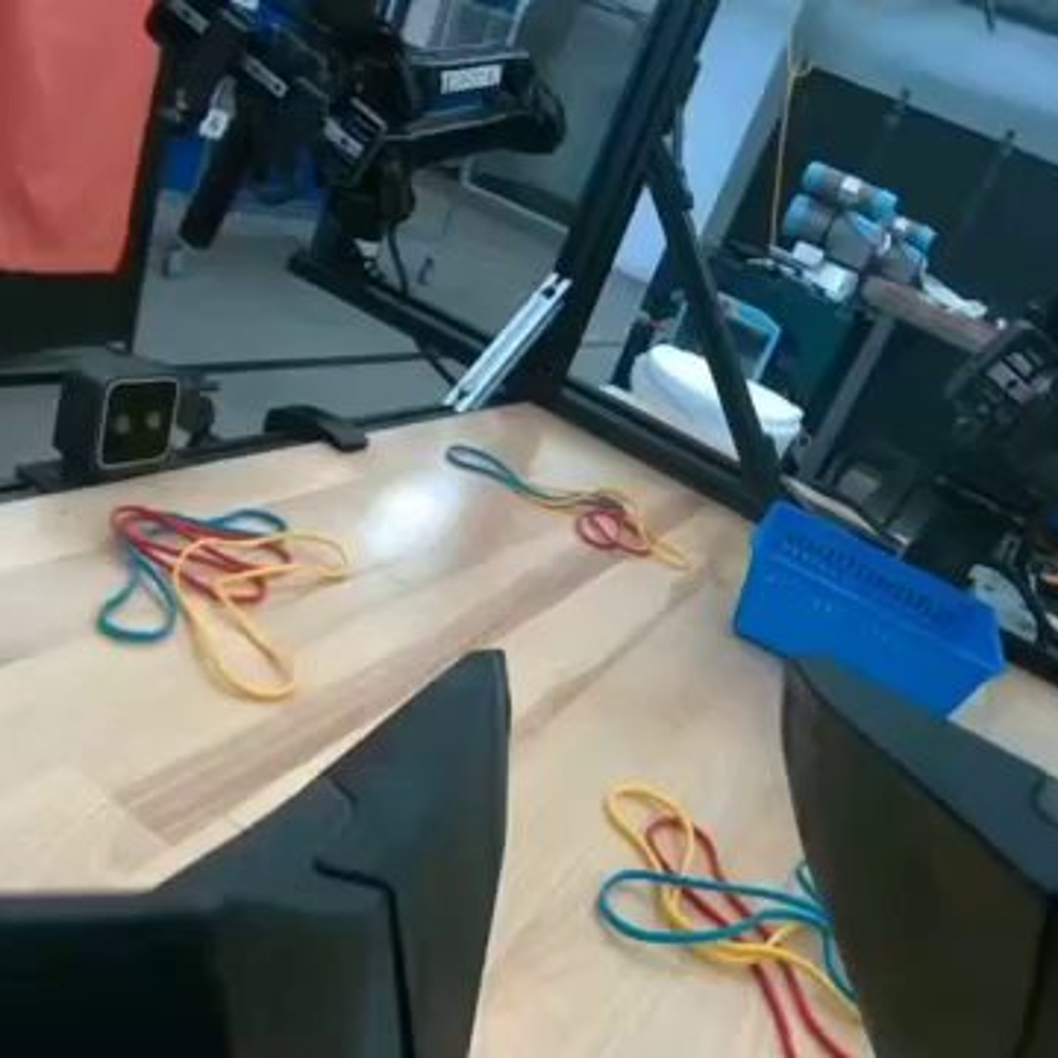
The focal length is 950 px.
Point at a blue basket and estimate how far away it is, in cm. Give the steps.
Position in the image: (841, 603)
Endpoints: (754, 565), (992, 675)
Apparent size = sqrt((992 - 754)^2 + (675 - 565)^2) = 262 px
Actual size ≈ 13.7 cm
Distance from the camera = focal length * actual size / apparent size = 950 * 13.7 / 262 = 49.7 cm
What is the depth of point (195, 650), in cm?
36.1
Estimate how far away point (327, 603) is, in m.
0.424
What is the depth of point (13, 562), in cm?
36.4
